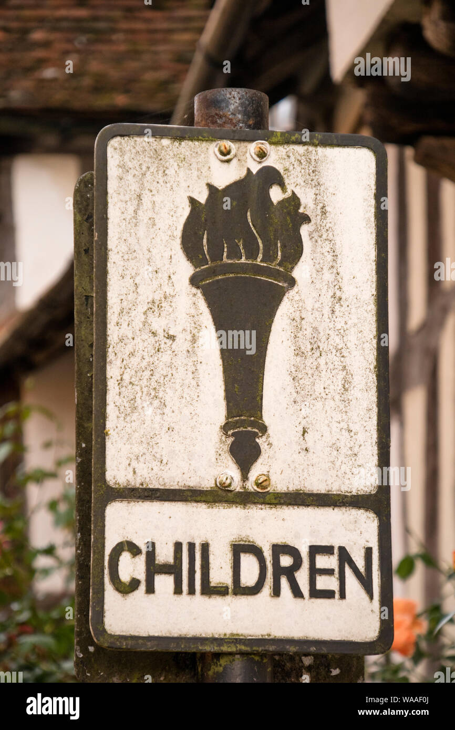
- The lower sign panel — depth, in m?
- Around 1.26m.
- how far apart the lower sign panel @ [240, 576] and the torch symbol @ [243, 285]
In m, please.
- 0.29m
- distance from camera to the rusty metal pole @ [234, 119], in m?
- The camera is 1.37m from the rusty metal pole @ [234, 119].
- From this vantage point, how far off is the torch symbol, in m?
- The depth is 1.30m.
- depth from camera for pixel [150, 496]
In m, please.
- Somewhere near 1.26m.
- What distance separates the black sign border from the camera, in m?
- The camera is 1.27m from the black sign border.
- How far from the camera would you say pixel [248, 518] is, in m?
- Roughly 1.27m.
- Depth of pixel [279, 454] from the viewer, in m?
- It's about 1.28m away.
